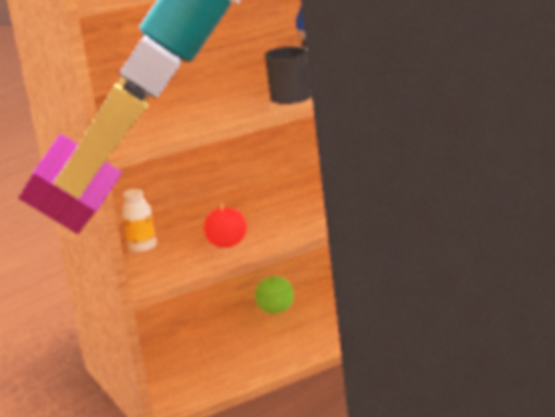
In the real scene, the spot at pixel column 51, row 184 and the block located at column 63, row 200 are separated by 2 centimetres, point to point.
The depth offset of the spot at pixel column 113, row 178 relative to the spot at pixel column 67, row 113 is -98 centimetres.
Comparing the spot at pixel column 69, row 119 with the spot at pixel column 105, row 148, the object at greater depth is the spot at pixel column 69, row 119.
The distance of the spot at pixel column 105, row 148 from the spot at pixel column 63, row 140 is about 5 centimetres.
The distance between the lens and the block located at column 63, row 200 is 102 centimetres.
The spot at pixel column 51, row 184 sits 100 centimetres from the camera.
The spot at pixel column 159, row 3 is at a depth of 101 centimetres.
